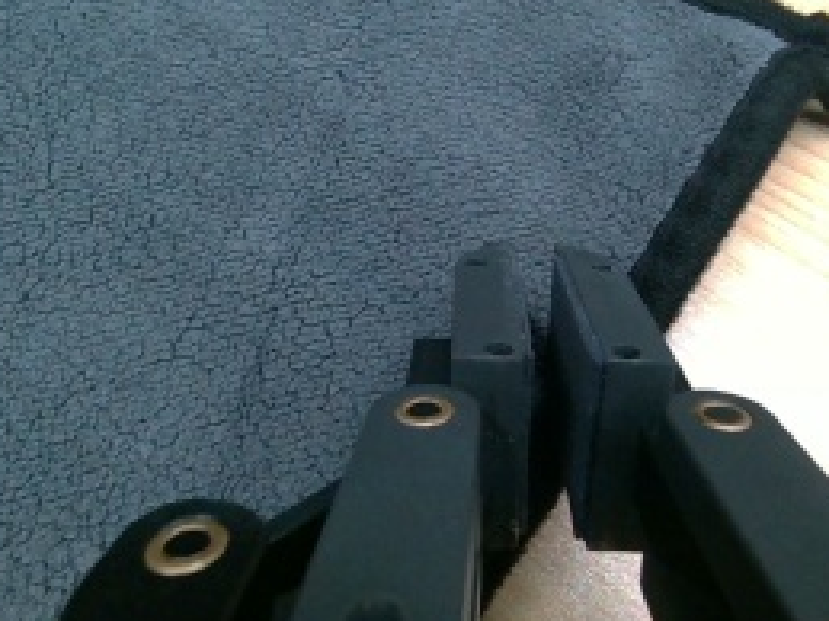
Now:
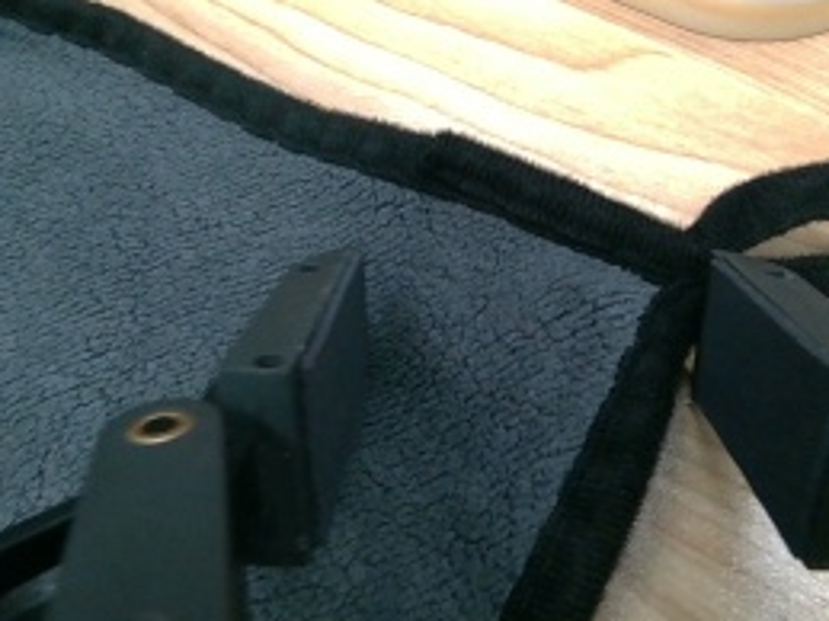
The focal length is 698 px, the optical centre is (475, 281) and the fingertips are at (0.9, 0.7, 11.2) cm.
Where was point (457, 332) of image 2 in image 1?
[629, 64]
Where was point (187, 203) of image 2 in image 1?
out of view
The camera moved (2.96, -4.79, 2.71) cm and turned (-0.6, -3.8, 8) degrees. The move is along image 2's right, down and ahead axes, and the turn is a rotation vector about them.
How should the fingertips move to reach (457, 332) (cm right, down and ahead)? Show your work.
Same point in image 1: (629, 64)
Lens distortion: small
Without the rotation = (629, 64) rotated by (0.6, 3.8, -8) degrees = (646, 30)
Disparity in y = 30 - 332 = -302 px
Pixels from centre = 30 - 281 = -251 px
Depth = (focal length * move down - pixels from centre * move ahead) / disparity = (698 * (-4.79) - (-251) * 2.71) / (-302) = (-3343.42 - (-680.21)) / (-302) = -2663.21 / (-302) = 8.8 cm
Right of the camera = (x - centre x) * depth / focal length = (457 - 475) * 8.8 / 698 = -0.2 cm
Down from the camera = (y - centre y) * depth / focal length = (332 - 281) * 8.8 / 698 = 0.6 cm
Offset = (right, down, depth) - fingertips = (-0.2, 0.6, 8.8) - (0.9, 0.7, 11.2) = (-1.1, -0.1, -2.4) cm
Between the fingers? yes
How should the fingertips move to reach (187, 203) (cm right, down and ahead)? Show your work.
Same point in image 1: out of view, so can't triangulate
Depth by eye: about 11.3 cm
Right of the camera = (x - centre x) * depth / focal length = (187 - 475) * 11.3 / 698 = -4.7 cm
Down from the camera = (y - centre y) * depth / focal length = (203 - 281) * 11.3 / 698 = -1.3 cm
Offset = (right, down, depth) - fingertips = (-4.7, -1.3, 11.3) - (0.9, 0.7, 11.2) = (-5.6, -2.0, 0.1) cm
Between the fingers? no
